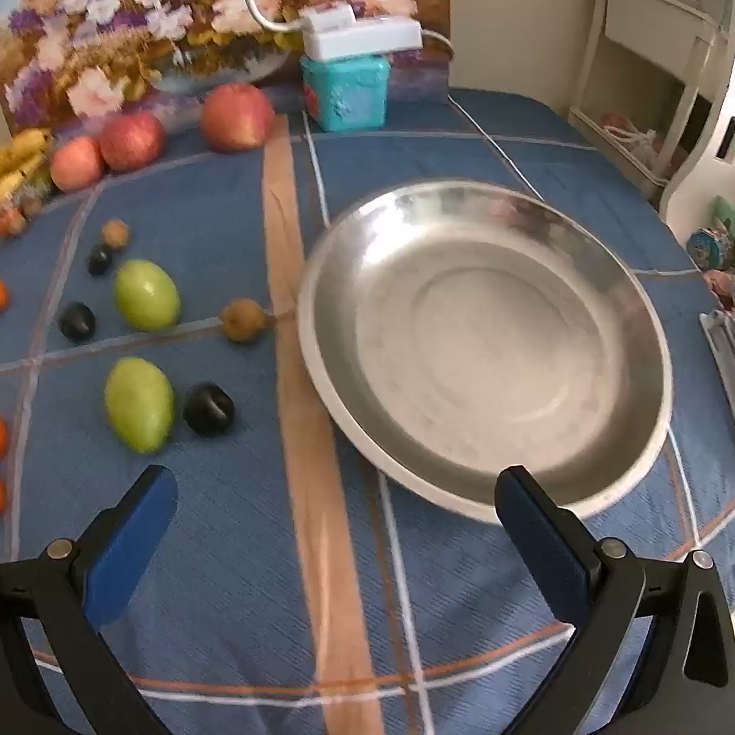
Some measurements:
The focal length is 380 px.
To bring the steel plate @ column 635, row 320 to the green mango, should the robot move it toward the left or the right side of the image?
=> left
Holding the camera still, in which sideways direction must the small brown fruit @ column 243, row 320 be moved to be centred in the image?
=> right
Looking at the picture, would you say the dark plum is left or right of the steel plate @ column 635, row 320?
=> left
